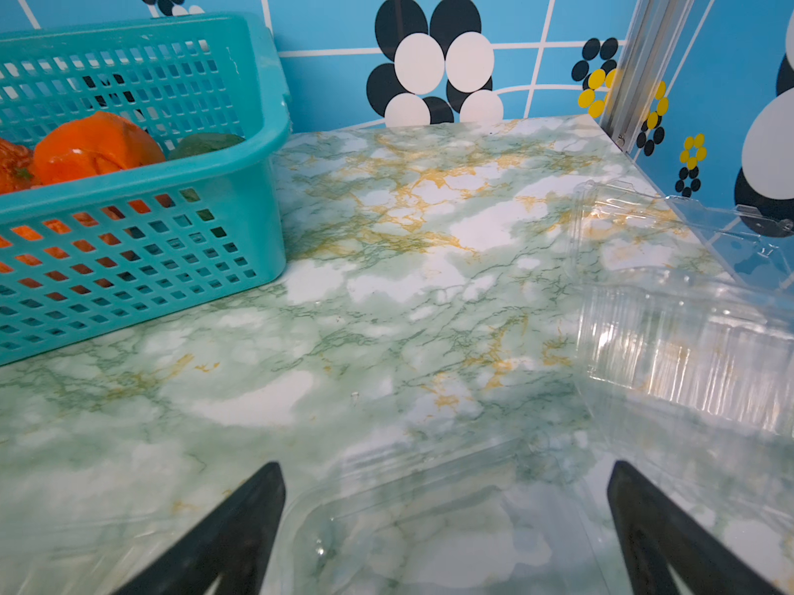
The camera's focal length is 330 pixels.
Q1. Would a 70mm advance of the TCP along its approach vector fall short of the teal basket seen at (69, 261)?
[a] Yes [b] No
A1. [a] Yes

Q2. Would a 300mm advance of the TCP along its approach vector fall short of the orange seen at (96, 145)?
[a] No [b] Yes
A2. [a] No

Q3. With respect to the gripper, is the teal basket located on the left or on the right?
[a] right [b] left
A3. [b] left

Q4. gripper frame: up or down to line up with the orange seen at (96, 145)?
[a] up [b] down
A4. [a] up

